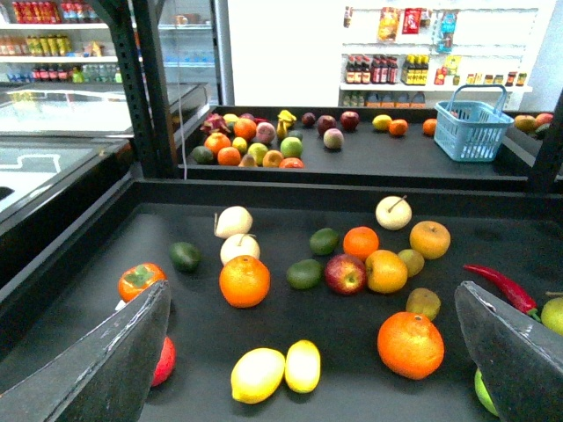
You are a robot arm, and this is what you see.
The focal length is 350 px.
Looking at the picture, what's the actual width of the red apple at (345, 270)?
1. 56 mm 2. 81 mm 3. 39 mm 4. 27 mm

2.

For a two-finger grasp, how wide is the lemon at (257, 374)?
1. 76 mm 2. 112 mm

1.

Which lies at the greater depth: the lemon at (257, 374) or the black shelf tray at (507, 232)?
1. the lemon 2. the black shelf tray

2.

